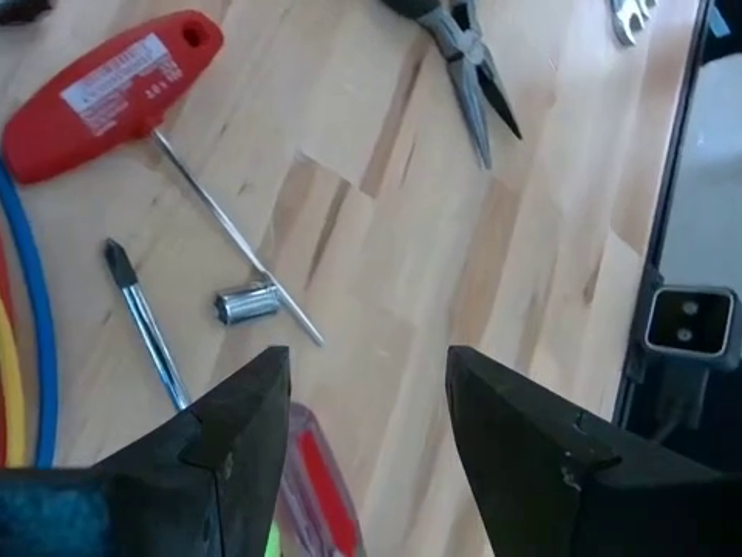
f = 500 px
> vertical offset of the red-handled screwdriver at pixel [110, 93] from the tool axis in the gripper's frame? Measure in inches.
You'd move 2.3 in up.
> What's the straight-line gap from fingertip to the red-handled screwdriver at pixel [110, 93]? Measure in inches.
4.3 in in a straight line.
